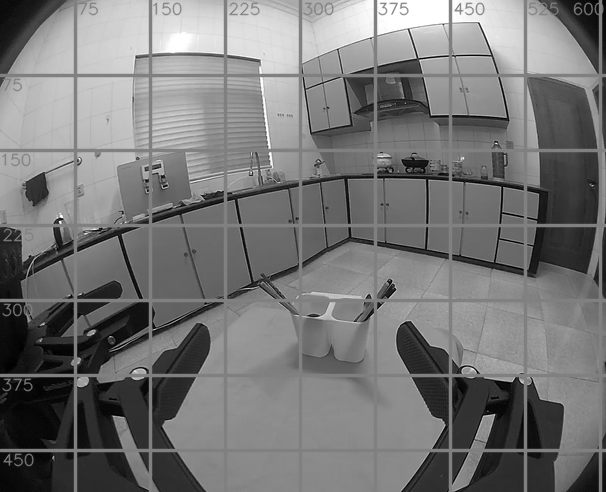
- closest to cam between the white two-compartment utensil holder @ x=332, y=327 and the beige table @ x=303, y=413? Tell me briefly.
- The beige table sits closer.
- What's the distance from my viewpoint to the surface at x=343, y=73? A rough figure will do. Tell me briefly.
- It's roughly 202 cm from the lens.
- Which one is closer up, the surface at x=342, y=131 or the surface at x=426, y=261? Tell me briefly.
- Closer: the surface at x=426, y=261
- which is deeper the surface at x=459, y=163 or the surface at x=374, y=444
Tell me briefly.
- The surface at x=459, y=163, I'd say.
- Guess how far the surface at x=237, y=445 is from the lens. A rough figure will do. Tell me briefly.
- 28 cm, roughly.
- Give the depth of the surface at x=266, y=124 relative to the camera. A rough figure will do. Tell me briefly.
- That's 225 cm.
